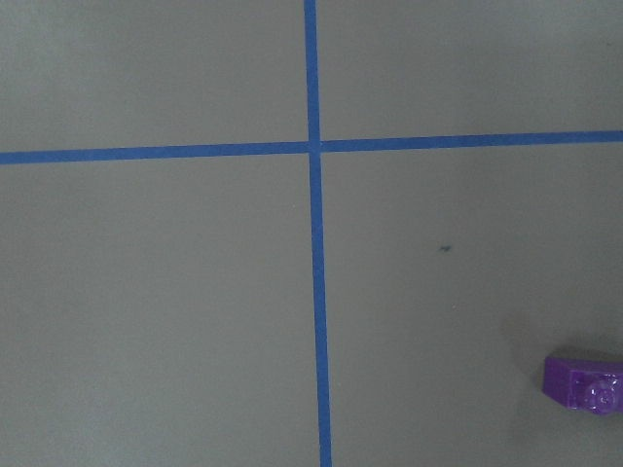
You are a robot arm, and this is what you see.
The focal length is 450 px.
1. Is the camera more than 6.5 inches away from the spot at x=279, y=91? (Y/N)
Y
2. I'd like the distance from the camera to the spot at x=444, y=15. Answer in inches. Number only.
15.1
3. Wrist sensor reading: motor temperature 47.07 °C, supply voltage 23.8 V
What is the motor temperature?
47.07 °C
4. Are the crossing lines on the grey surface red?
No, the crossing lines are blue.
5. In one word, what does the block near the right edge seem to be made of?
Plastic
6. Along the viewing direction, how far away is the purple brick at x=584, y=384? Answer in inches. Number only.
13.6
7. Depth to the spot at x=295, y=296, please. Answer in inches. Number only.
15.1
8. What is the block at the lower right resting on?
The grey surface
